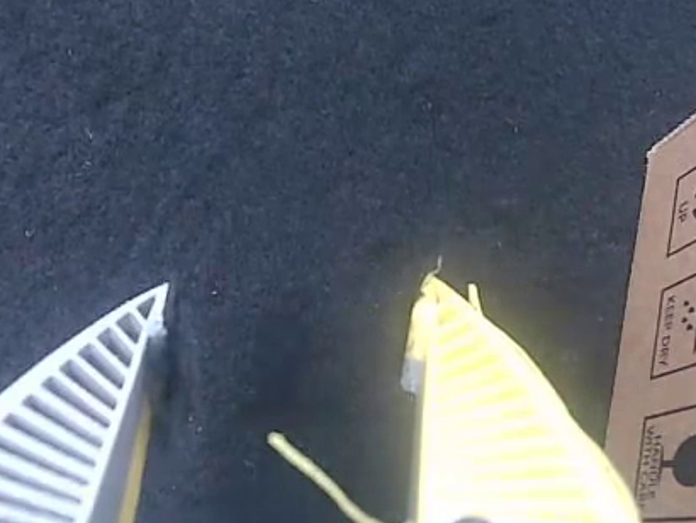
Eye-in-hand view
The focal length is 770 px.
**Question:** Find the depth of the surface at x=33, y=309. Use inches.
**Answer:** 6.7

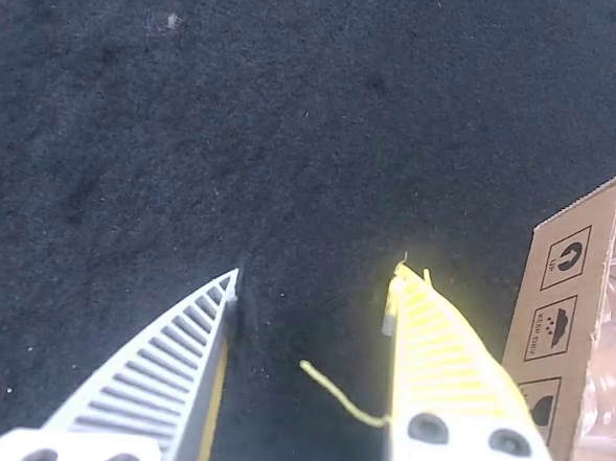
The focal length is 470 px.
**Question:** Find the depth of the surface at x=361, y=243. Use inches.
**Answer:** 8.2

